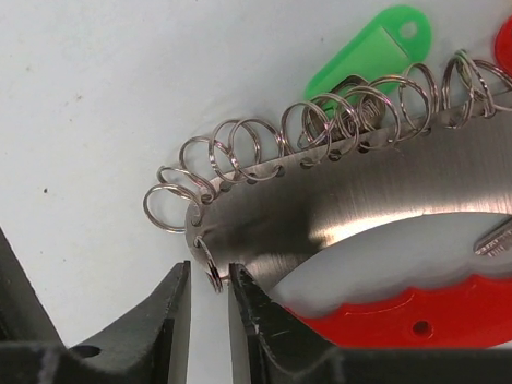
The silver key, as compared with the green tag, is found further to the right in the image.
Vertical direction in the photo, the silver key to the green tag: up.
